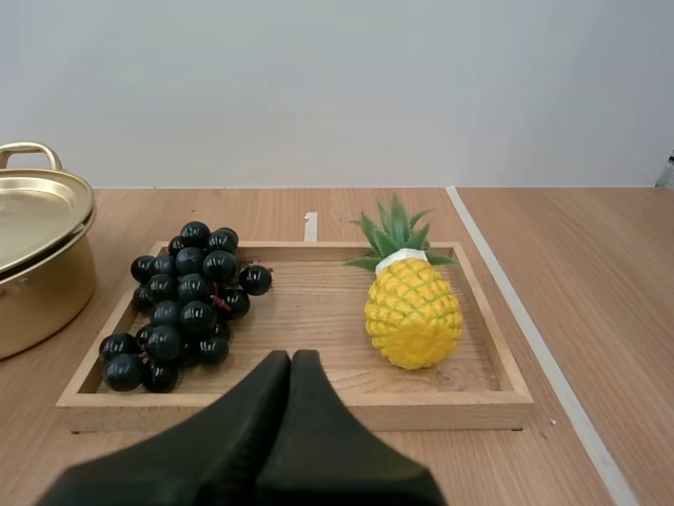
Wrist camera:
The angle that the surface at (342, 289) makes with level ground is 0°.
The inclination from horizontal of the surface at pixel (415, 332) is 87°.
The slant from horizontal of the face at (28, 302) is 77°.
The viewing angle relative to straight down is 55°.
